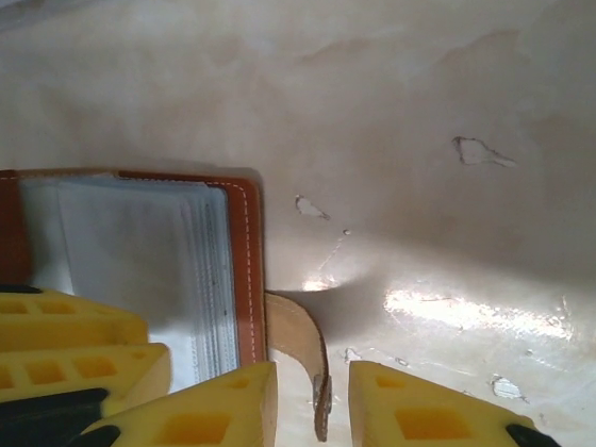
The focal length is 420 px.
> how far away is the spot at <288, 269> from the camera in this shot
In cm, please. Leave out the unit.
14.3
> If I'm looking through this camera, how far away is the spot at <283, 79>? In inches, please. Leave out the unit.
5.0
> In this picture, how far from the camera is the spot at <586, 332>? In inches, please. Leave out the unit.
4.4
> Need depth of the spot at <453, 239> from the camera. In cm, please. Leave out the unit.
11.9
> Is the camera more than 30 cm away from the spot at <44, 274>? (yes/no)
No.
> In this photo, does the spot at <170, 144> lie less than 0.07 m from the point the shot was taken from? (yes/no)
No.
